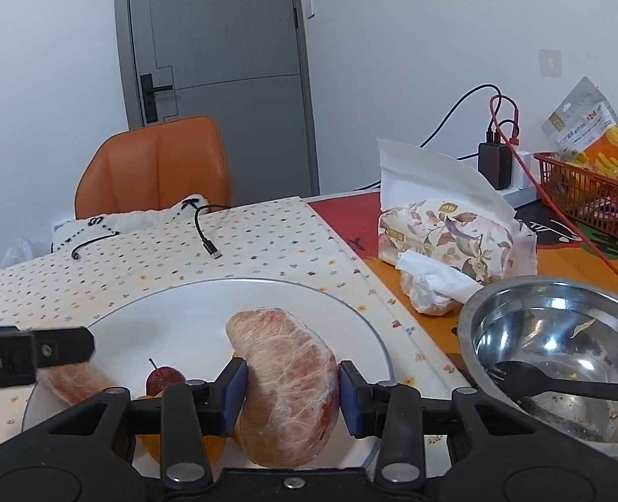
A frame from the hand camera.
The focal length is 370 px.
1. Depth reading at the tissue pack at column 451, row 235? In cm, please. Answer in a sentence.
I'd say 28.7 cm.
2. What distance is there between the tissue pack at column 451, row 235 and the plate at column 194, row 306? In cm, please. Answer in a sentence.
It comes to 21.0 cm.
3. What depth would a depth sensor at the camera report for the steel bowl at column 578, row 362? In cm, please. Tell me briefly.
Depth: 17.6 cm.
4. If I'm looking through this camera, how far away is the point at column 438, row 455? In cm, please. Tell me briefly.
Approximately 14.7 cm.
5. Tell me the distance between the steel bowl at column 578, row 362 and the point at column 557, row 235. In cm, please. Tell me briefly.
approx 28.9 cm
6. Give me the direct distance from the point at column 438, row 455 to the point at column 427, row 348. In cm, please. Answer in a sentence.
It's about 8.8 cm.
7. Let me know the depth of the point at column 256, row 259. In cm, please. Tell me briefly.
39.1 cm, roughly.
